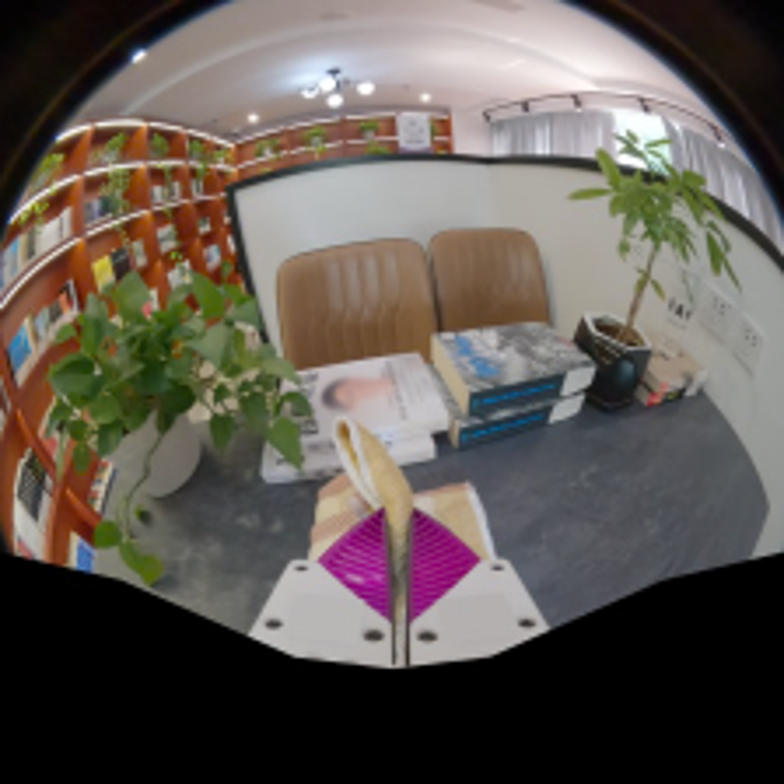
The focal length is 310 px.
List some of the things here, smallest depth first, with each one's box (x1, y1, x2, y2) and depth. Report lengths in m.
white book: [259, 434, 438, 483], 0.355 m
small book: [430, 322, 595, 416], 0.369 m
white book: [298, 354, 448, 444], 0.399 m
brown leather chair: [276, 238, 438, 368], 0.787 m
brown leather chair: [430, 228, 550, 332], 0.914 m
green leafy potted plant: [301, 126, 326, 161], 3.095 m

